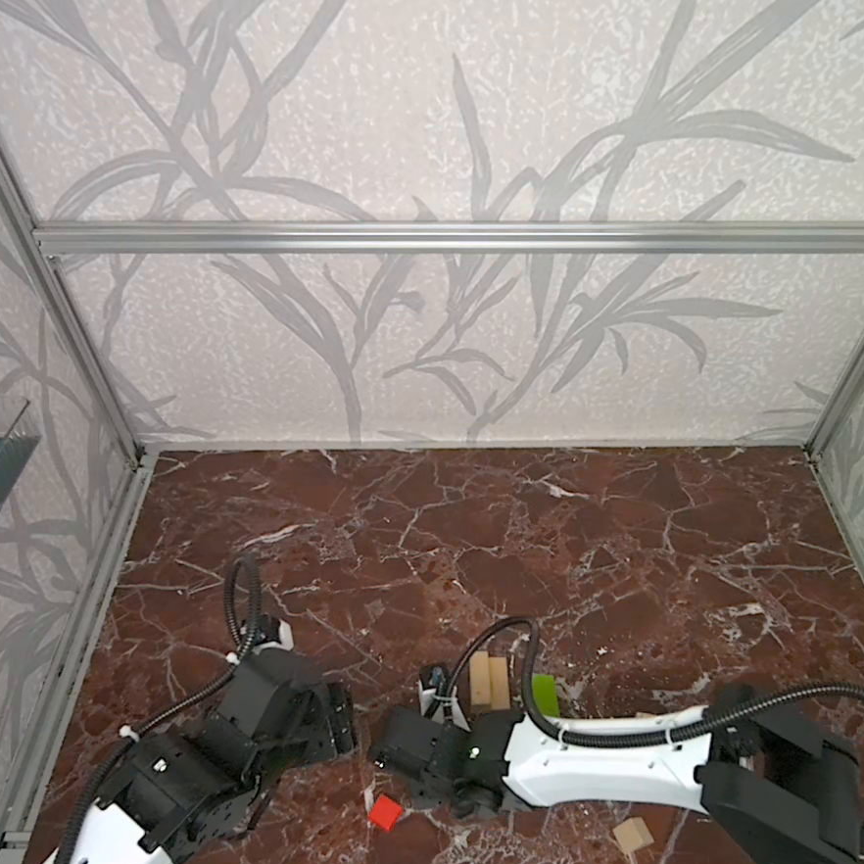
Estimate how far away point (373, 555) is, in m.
1.10
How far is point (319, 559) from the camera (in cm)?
109.3
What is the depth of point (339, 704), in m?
0.70
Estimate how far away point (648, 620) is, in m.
1.03
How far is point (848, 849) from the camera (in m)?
0.47
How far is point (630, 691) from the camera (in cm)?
95.8
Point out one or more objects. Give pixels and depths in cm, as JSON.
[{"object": "red block", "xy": [385, 811], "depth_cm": 84.9}, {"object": "small wood cube", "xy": [634, 835], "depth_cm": 82.6}]
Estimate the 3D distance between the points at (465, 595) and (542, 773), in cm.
48.5
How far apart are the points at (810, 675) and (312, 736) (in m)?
0.68
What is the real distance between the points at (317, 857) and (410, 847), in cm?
10.7
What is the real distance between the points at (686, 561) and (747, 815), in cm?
66.6
